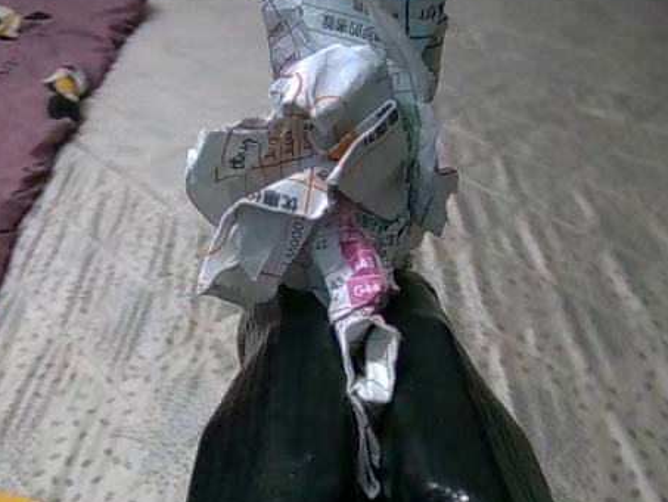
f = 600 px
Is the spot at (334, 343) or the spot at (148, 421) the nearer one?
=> Pretty sure it's the spot at (334, 343).
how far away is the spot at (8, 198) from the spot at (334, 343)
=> About 27.7 in apart.
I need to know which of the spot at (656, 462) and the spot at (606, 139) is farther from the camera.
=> The spot at (606, 139) is the farther one.
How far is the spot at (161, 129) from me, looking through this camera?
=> Somewhere near 32.4 in.
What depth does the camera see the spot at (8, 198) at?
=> It's about 26.0 in away.
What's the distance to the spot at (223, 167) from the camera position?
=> About 3.3 in.
